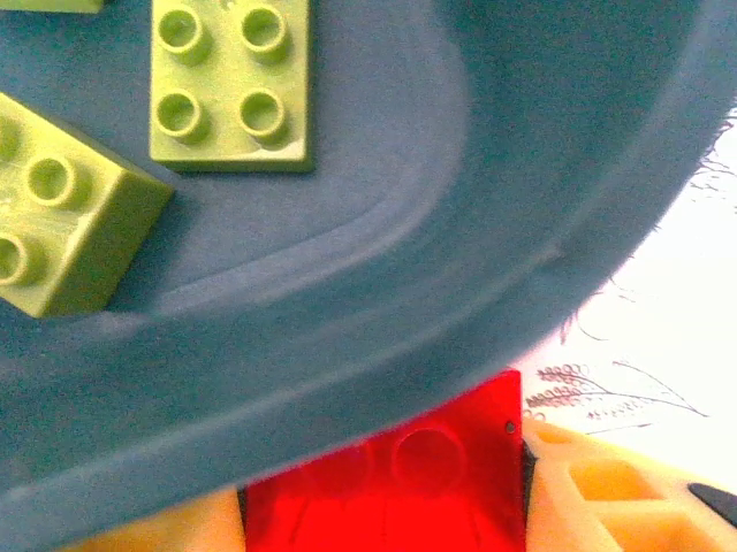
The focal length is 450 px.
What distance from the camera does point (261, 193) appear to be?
9.5cm

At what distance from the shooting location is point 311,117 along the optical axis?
90 mm

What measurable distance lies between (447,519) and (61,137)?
95mm

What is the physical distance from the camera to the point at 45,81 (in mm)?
98

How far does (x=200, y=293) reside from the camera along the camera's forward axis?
0.311ft

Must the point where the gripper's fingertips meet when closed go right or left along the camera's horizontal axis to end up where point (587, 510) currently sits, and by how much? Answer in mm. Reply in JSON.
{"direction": "right", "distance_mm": 26}

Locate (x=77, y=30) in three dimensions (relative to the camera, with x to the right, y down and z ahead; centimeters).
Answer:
(-6.5, -5.4, 9.8)

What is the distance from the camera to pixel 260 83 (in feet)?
0.283

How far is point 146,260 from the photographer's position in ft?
0.314

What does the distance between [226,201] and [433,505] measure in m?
0.071

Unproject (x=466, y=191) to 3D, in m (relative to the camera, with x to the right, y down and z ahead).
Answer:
(0.018, -0.016, 0.086)

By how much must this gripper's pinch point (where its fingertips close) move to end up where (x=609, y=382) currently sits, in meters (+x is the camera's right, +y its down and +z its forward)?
(0.049, -0.011, 0.002)

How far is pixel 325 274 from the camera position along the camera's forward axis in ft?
0.299

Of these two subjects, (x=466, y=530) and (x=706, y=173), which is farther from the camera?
(x=706, y=173)

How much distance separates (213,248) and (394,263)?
39mm

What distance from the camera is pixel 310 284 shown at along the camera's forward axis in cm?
9.1

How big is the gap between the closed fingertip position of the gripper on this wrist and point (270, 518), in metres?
0.028

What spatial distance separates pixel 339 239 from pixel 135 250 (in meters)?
0.044

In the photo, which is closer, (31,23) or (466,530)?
(466,530)

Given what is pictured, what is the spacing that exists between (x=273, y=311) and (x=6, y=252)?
0.159 ft

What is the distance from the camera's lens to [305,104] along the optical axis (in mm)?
86

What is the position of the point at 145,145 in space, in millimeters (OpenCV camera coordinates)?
(-49, -28, 96)

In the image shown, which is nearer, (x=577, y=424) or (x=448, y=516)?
(x=448, y=516)
